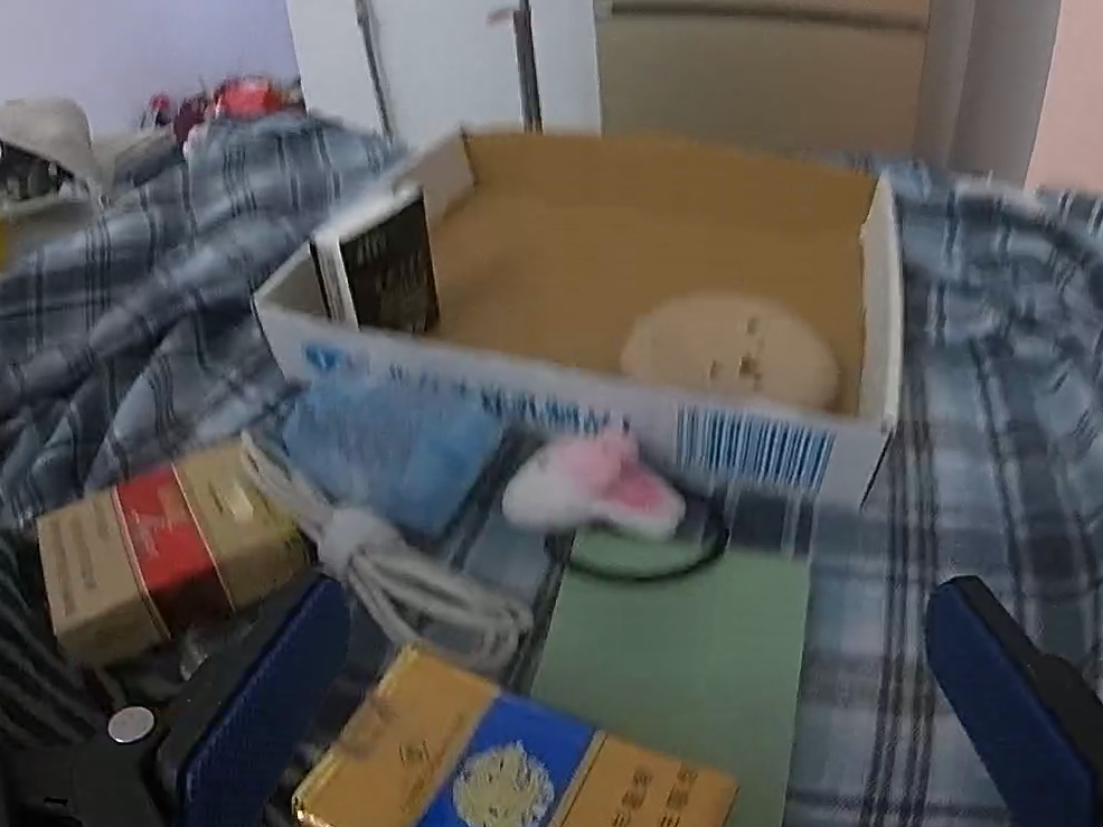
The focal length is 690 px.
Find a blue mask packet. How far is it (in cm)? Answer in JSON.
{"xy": [401, 445], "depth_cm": 20.8}
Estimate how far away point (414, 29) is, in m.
1.472
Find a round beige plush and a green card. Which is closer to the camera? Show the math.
Round beige plush: pixel (731, 350), depth ≈ 25.4 cm
Green card: pixel (691, 697), depth ≈ 16.4 cm
Comparison: 16.4 < 25.4
Closer to the camera: green card
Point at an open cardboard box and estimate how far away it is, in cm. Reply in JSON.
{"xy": [568, 406], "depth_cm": 22.2}
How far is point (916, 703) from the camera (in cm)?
16.4
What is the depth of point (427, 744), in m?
0.131
